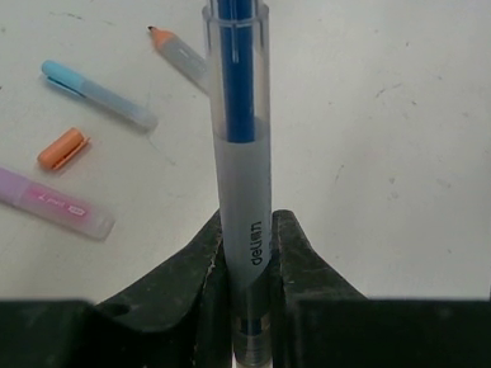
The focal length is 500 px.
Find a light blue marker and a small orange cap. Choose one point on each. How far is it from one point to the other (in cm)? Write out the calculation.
Light blue marker: pixel (98, 95), depth ≈ 45.4 cm
Small orange cap: pixel (64, 149), depth ≈ 42.0 cm
Difference across the image ≈ 5.3 cm
Depth difference = 45.4 - 42.0 = 3.4 cm
Total distance = √(difference across the image² + depth difference²) = √(5.3² + 3.4²) = 6.3 cm
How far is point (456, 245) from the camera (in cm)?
44.2
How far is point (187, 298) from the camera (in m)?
0.081
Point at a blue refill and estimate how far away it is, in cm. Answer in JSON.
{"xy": [231, 46], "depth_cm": 7.4}
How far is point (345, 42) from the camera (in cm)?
55.0
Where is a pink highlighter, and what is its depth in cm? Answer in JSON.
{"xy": [42, 199], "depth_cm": 39.7}
